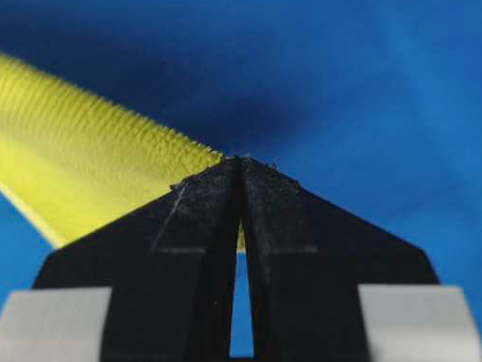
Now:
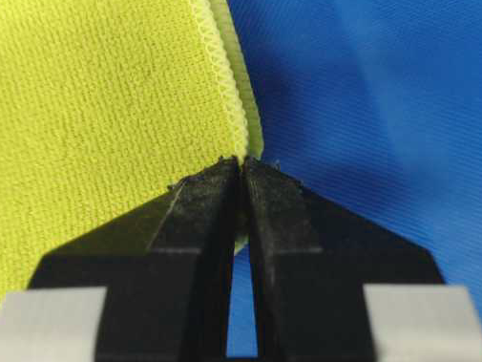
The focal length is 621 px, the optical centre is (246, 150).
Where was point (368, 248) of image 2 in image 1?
on the gripper
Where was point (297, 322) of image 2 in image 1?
on the gripper
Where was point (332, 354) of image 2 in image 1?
on the gripper
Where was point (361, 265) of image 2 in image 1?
on the gripper
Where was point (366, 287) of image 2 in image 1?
on the gripper
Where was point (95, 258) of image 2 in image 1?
on the gripper
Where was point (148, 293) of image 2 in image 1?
on the gripper
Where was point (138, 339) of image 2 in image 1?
on the gripper
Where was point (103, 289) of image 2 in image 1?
on the gripper
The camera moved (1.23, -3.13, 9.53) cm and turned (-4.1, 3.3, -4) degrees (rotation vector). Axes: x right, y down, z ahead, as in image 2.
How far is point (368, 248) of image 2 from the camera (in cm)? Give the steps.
In image 1: it moves with the camera, so can't triangulate
Depth ~ 8.9 cm
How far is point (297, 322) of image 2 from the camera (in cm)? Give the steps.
In image 1: it moves with the camera, so can't triangulate
Depth ~ 7.8 cm
